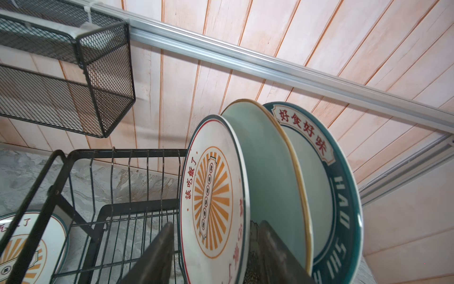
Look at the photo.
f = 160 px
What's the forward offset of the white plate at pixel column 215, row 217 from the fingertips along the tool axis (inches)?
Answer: 1.8 in
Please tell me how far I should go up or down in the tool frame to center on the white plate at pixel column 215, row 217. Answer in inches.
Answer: down 1.8 in
